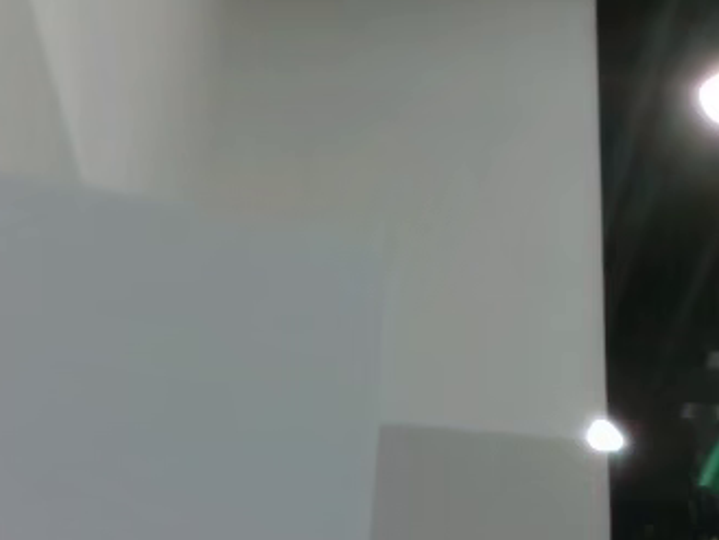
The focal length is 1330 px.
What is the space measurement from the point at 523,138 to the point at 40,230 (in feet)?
5.021

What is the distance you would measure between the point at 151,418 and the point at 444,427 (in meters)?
1.176

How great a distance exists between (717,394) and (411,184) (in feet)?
7.611

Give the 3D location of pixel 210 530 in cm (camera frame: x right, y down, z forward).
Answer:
(-10.0, 17.5, 89.1)

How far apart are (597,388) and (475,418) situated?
203 millimetres

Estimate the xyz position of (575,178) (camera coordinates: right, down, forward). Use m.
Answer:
(0.385, -0.164, 2.389)

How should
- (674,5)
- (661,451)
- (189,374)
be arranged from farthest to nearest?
(661,451), (674,5), (189,374)

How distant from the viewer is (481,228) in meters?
2.319

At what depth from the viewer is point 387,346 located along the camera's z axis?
217.2 cm

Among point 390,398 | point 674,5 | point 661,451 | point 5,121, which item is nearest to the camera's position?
point 5,121

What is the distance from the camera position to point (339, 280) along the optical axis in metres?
1.027

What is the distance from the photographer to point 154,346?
0.978 metres

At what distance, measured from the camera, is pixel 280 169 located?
2.410m

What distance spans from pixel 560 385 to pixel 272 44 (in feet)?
3.047

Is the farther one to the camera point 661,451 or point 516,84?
point 661,451

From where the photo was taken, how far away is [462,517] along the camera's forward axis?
1984mm

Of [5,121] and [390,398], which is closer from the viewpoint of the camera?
[5,121]

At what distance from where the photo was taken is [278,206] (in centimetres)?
236.0

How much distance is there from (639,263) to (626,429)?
1.817 ft

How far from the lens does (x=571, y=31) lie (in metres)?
2.623

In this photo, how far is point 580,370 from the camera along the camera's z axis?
84.02 inches

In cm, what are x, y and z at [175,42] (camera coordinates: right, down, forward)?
(-29.9, -37.0, 216.5)

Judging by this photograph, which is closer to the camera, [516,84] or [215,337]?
[215,337]
